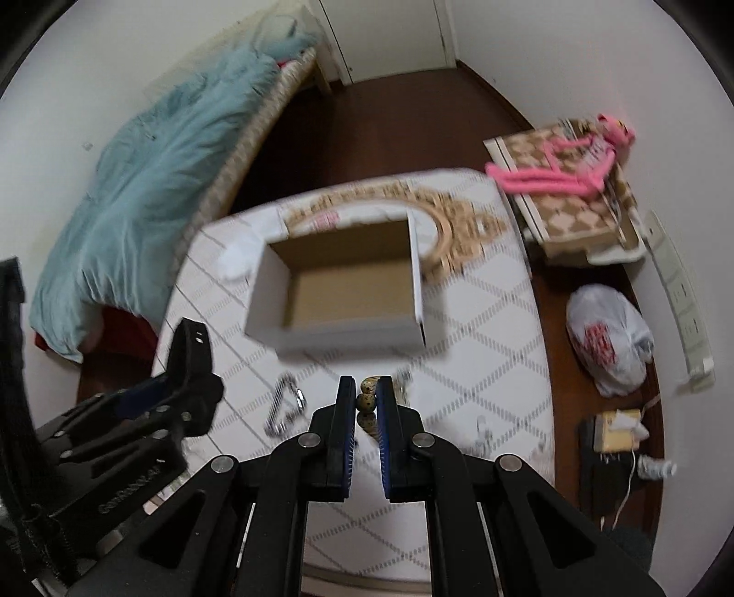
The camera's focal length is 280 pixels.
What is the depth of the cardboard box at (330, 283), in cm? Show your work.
Physical size ~ 13.2 cm
Edge pixels: (327, 230), (335, 348)
Apparent size = sqrt((335 - 327)**2 + (348 - 230)**2) = 118 px
Distance from the camera = focal length * physical size / apparent size = 280 * 13.2 / 118 = 31.3 cm
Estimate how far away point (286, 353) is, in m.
0.328
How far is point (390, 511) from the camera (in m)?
0.225
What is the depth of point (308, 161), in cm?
126.9
